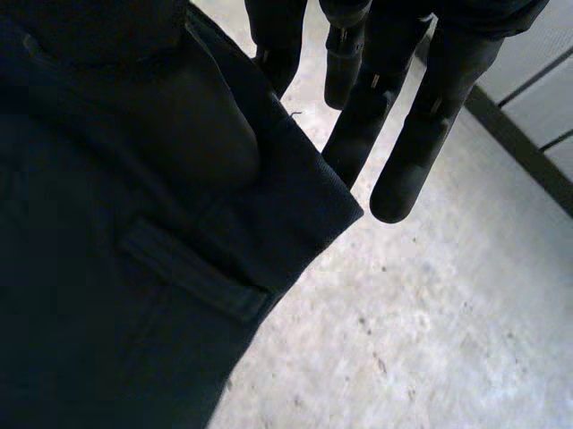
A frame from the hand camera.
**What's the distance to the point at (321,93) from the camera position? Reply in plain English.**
The range from the camera to the point at (321,93) is 0.899 m.

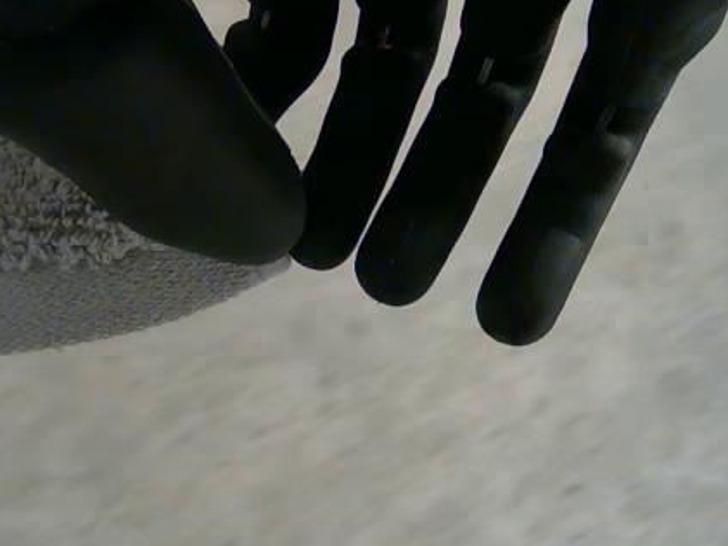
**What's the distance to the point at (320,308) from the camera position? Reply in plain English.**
The range from the camera to the point at (320,308) is 0.603 m.

